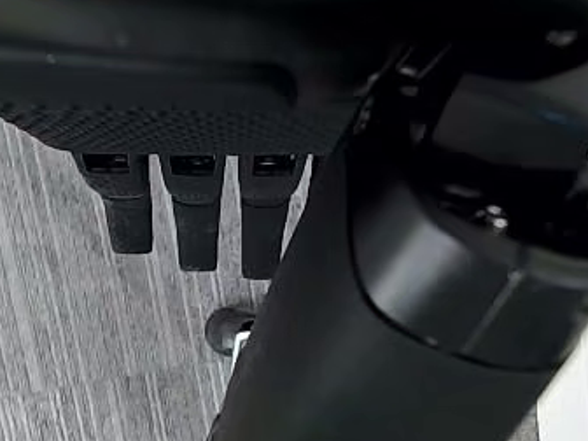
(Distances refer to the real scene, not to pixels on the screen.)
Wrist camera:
[INFO] spatial distance the spot at pixel x=77, y=438 to the spot at pixel x=224, y=39: 64.8 cm
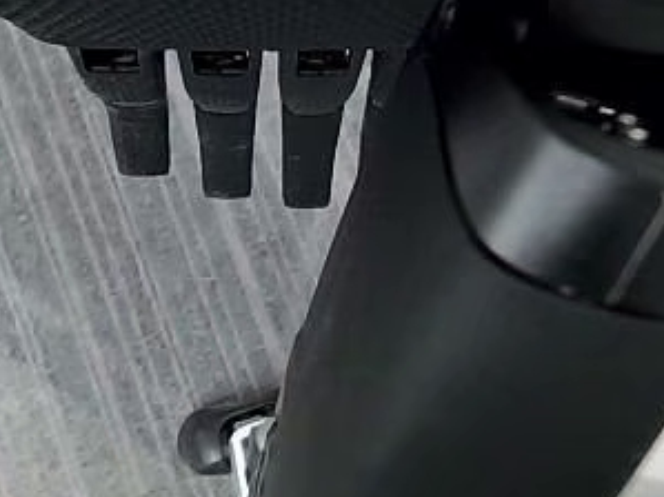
[INFO] spatial distance the spot at pixel x=329, y=61 to the spot at pixel x=196, y=369: 50.5 cm
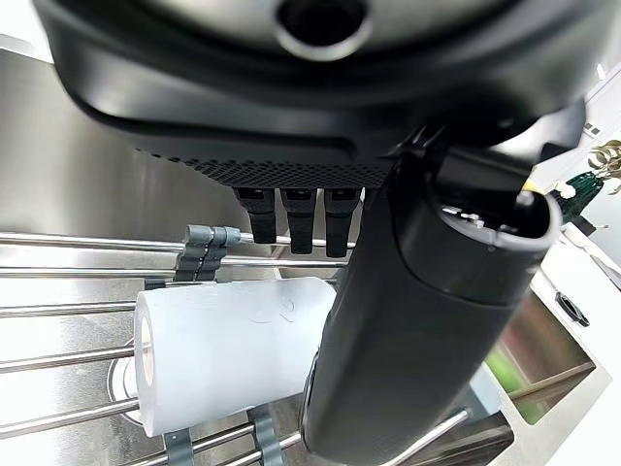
[INFO] spatial distance the spot at pixel x=103, y=408 to the spot at pixel x=390, y=294: 22.3 cm
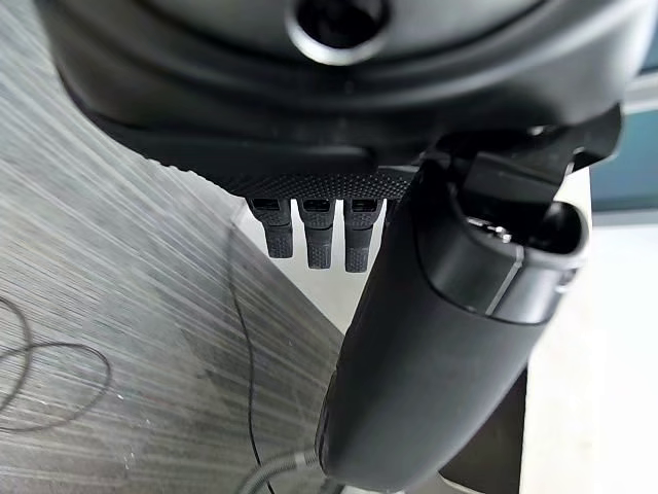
[INFO] spatial distance the spot at pixel x=49, y=460 to the spot at pixel x=262, y=342: 53.3 cm
